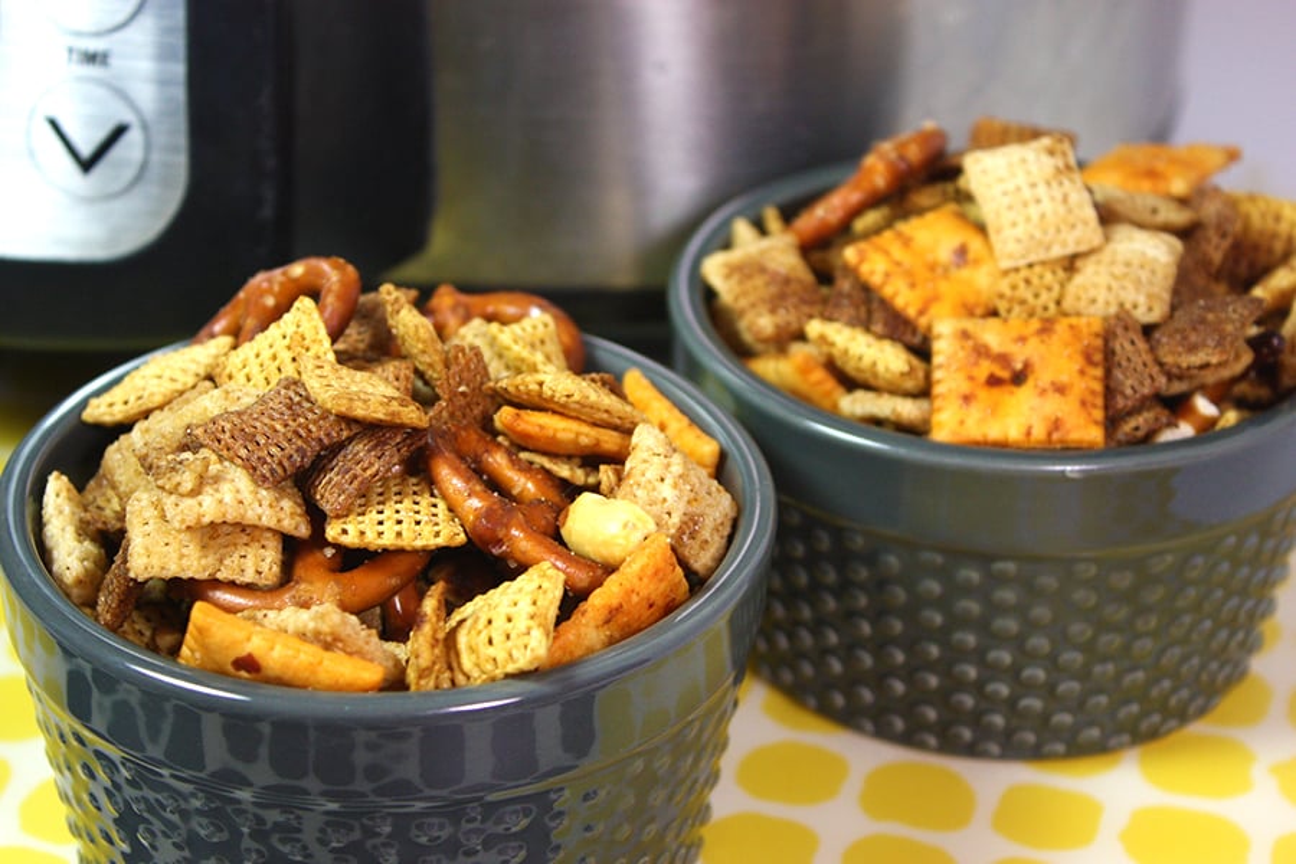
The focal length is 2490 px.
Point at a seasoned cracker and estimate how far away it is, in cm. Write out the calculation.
Position in the image: (270, 654)
Opposite edges: (185, 632), (382, 683)
Apparent size = √((382 - 185)² + (683 - 632)²) = 203 px
True size ≈ 2.4 cm
Distance = focal length · true size / apparent size = 2490 · 2.4 / 203 = 29.4 cm
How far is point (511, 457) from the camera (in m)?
0.333
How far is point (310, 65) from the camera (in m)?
0.393
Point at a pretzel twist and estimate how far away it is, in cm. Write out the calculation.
Position in the image: (320, 582)
Opposite edges: (190, 596), (426, 562)
Apparent size = √((426 - 190)² + (596 - 562)²) = 238 px
True size ≈ 3.0 cm
Distance = focal length · true size / apparent size = 2490 · 3.0 / 238 = 31.4 cm
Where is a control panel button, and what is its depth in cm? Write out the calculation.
Position in the image: (87, 138)
Opposite edges: (36, 102), (138, 174)
Apparent size = √((138 - 36)² + (174 - 102)²) = 125 px
True size ≈ 2.0 cm
Distance = focal length · true size / apparent size = 2490 · 2.0 / 125 = 39.8 cm
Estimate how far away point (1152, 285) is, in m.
0.367
